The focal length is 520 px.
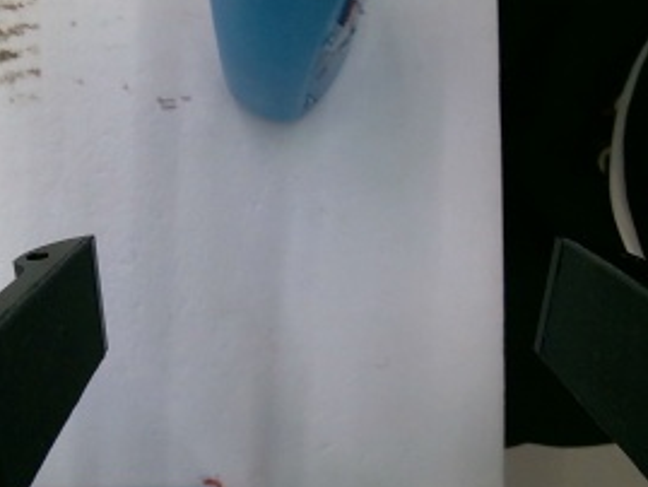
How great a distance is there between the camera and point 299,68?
18.4 cm

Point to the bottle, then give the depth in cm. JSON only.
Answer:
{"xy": [287, 34], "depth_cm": 15.8}

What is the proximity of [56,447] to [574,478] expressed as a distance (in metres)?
0.843

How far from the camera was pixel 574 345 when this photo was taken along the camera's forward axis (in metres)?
0.099

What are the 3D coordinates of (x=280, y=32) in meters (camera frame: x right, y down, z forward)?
(-0.013, -0.063, 0.157)

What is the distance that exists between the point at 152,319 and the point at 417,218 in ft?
0.454

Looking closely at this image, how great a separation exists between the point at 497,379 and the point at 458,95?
0.466 ft

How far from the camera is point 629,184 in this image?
1.212 feet

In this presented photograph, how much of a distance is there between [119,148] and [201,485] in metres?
0.170

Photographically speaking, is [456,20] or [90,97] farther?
[456,20]

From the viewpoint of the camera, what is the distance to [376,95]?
0.850 ft

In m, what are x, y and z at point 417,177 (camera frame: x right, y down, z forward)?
(0.045, -0.032, 0.262)

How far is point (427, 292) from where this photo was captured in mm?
263

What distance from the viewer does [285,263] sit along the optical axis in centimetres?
25.5

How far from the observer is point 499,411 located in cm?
26.8

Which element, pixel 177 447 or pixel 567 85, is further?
pixel 567 85

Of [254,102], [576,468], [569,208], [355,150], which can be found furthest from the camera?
[576,468]

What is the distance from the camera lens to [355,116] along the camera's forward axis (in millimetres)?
258
